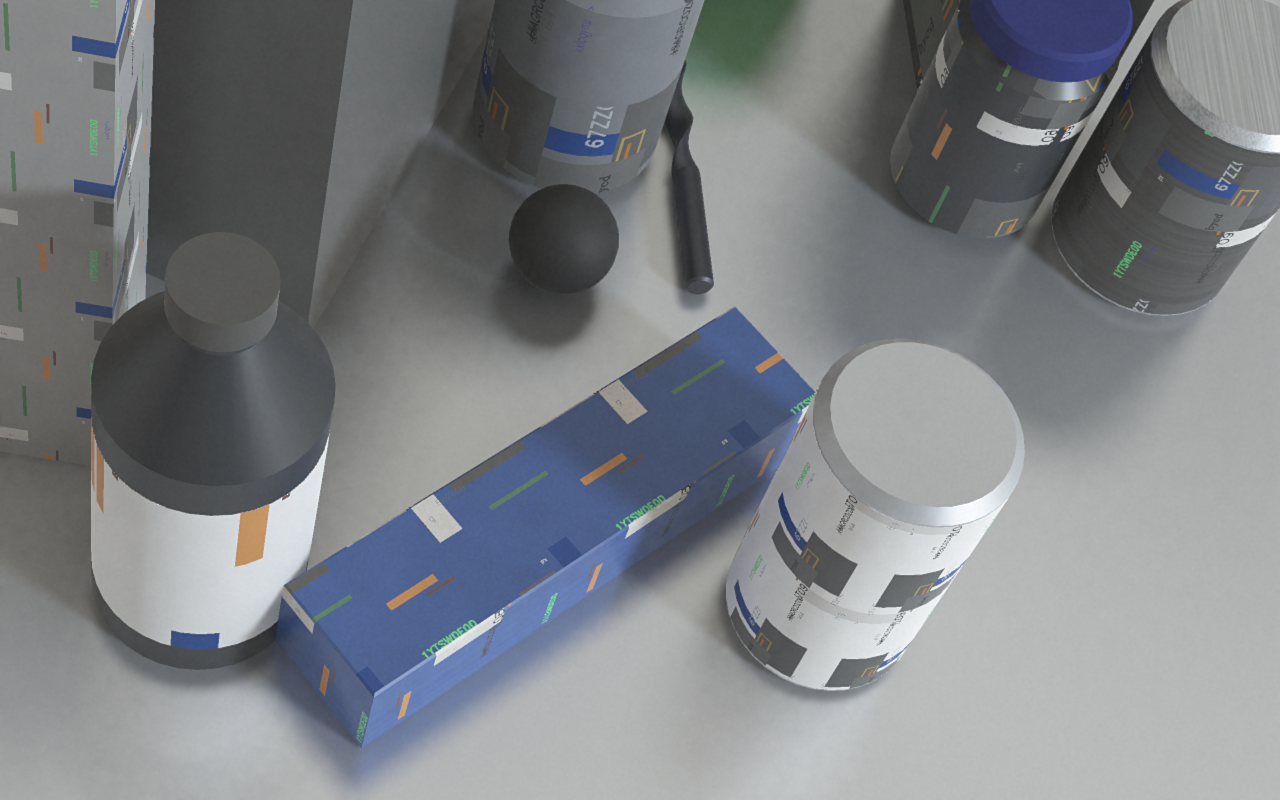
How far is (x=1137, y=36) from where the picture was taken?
0.955 meters

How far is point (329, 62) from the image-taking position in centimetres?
66.8

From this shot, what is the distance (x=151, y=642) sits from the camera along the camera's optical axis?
27.70 inches

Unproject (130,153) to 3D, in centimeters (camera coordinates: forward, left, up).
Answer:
(64.7, 14.7, 7.1)

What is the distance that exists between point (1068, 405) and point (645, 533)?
0.190 m

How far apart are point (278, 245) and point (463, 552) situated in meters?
0.125

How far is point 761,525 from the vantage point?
72.3 centimetres

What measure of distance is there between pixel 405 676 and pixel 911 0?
0.392 meters

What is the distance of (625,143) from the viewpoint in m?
0.823

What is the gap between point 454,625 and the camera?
2.287 ft

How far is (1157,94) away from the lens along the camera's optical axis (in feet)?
2.612

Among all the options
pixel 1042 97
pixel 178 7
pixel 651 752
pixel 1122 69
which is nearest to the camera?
pixel 178 7

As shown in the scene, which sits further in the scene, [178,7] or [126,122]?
[178,7]

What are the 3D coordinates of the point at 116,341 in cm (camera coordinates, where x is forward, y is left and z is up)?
(62.6, 14.6, 1.6)

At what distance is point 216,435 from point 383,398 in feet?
0.569

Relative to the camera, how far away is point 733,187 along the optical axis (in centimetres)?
86.6

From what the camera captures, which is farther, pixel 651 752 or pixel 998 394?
pixel 651 752
